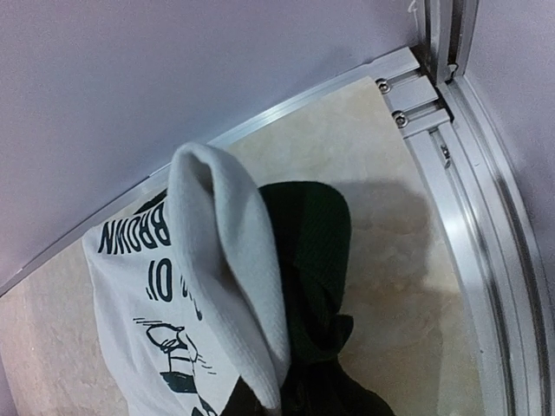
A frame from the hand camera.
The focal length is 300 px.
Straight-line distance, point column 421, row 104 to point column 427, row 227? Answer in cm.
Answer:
Around 8.9 cm, point to point.
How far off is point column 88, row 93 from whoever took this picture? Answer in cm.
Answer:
It's roughly 14.9 cm from the lens.
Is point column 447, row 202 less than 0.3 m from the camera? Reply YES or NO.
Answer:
YES
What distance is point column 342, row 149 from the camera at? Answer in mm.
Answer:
I'd say 189 mm.
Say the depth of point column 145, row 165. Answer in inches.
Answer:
I'd say 10.0 in.
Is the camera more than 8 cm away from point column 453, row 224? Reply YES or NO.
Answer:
YES
